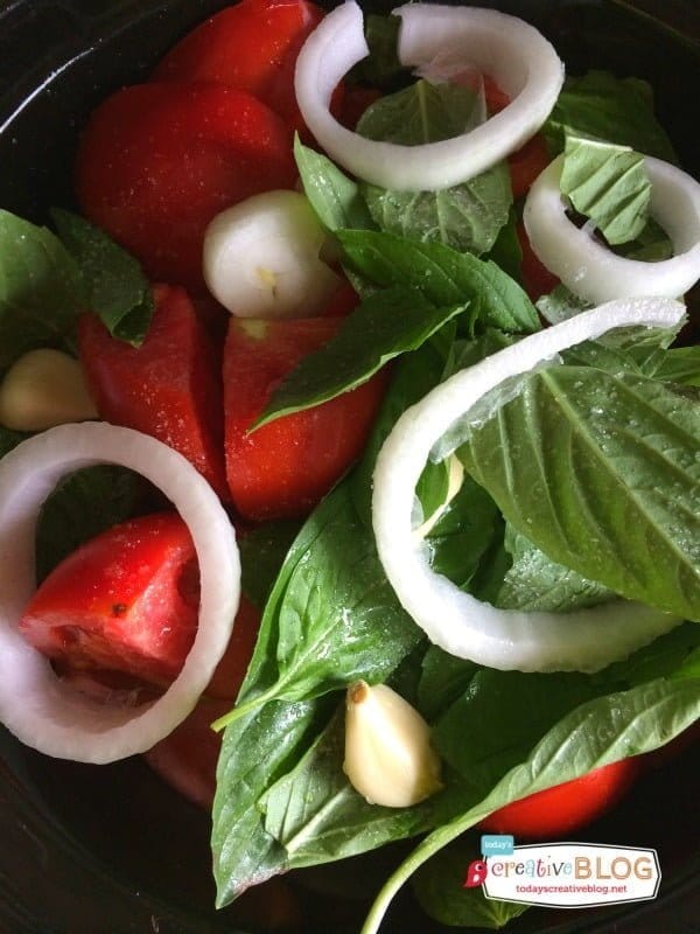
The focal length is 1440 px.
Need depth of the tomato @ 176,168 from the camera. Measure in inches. around 13.4 inches
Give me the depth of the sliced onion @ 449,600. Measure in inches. around 12.3 inches
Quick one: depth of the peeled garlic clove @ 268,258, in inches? around 12.8 inches
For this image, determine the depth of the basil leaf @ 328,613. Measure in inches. around 12.3 inches
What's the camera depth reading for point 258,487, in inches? around 12.5 inches
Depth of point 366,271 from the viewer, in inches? around 12.5 inches
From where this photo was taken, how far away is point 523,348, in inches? around 12.0 inches
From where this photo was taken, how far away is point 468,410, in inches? around 12.0 inches
